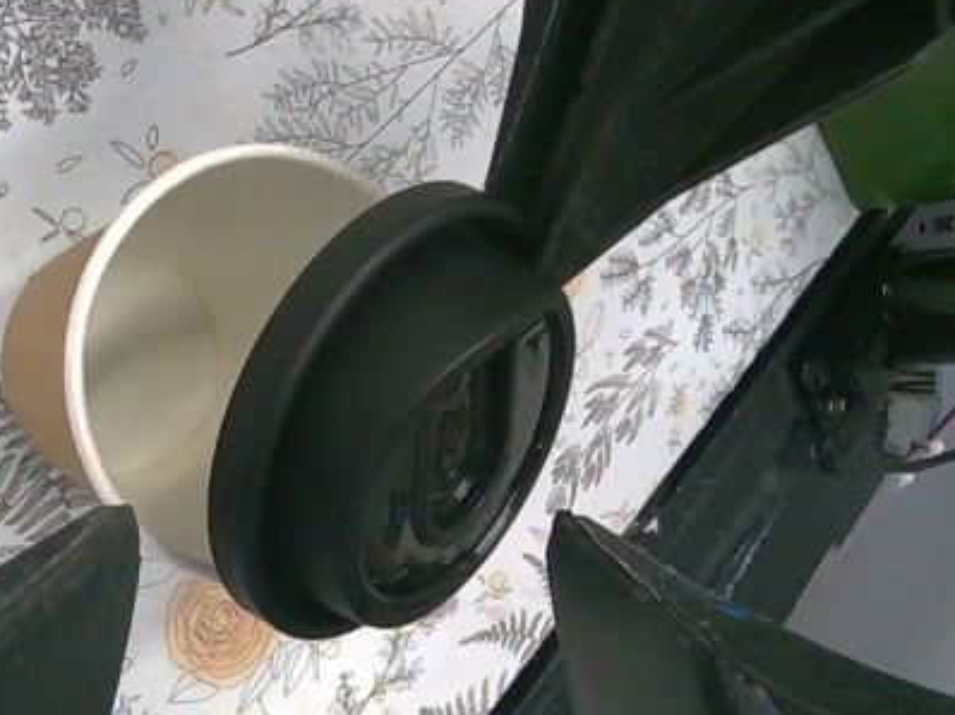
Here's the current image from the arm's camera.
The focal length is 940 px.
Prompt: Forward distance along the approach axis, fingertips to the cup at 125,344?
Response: 10.2 cm.

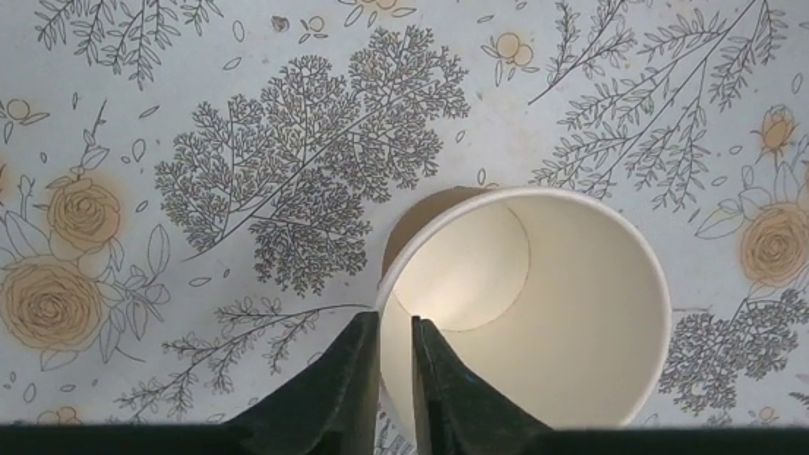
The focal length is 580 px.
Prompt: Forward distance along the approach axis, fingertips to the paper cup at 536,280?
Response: 5.8 cm.

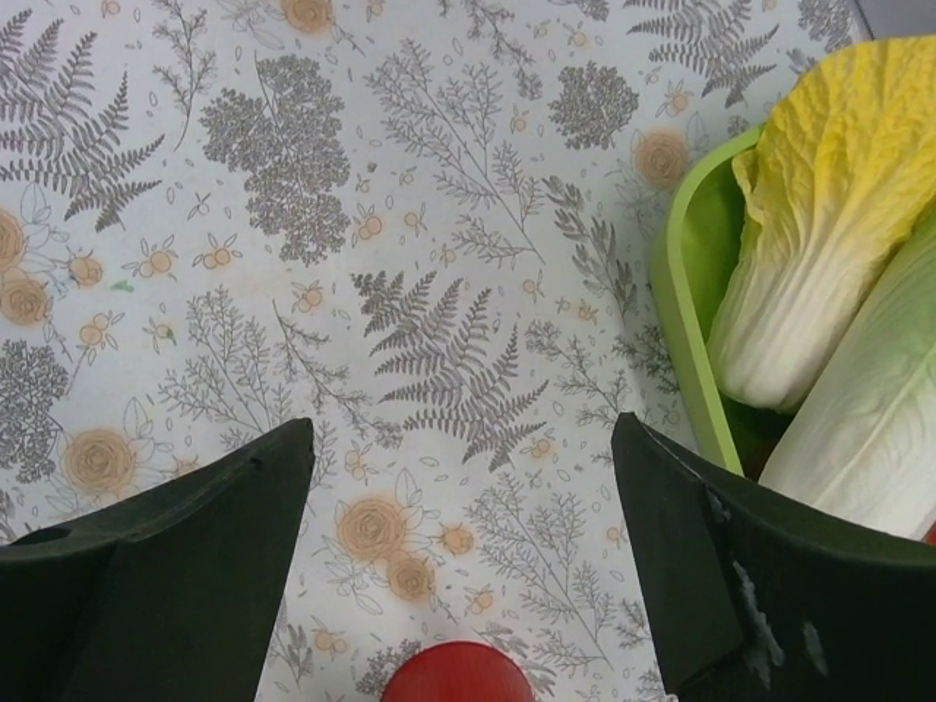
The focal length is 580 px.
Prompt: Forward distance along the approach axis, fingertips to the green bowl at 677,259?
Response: 15.9 cm.

